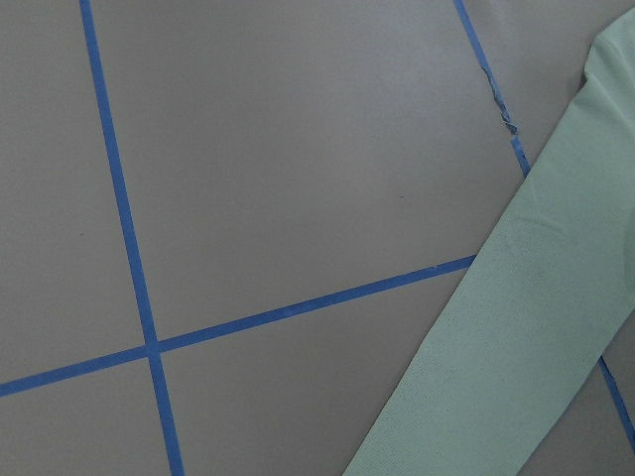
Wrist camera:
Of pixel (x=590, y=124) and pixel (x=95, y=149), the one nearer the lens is pixel (x=95, y=149).
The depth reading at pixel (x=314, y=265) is 428 millimeters.
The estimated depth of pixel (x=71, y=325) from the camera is 385 millimeters.
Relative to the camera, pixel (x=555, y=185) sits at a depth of 486 millimeters.
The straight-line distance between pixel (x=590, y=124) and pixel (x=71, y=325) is 563 millimeters.
